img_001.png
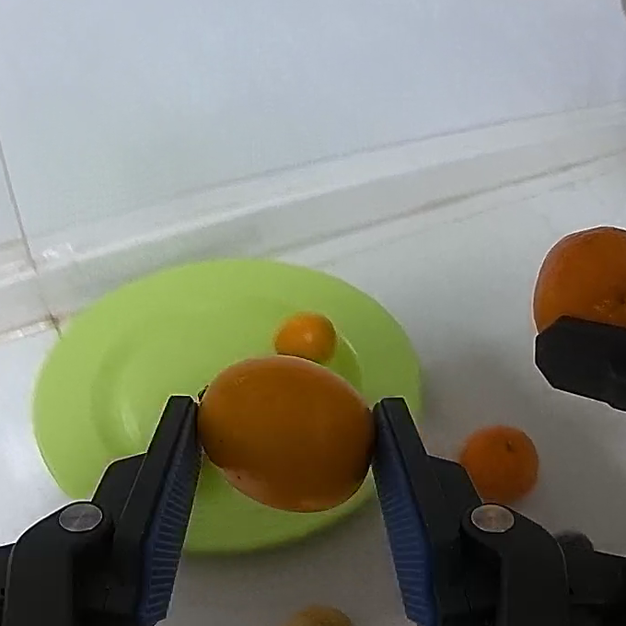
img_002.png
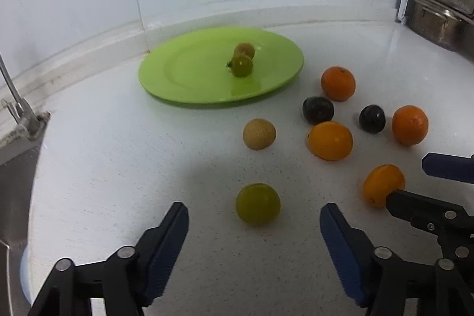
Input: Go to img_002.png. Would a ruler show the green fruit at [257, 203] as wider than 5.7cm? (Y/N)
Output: N
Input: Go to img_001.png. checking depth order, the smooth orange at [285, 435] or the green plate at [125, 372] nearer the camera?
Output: The smooth orange is closer to the camera.
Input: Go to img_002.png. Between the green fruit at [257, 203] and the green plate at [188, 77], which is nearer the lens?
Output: the green fruit
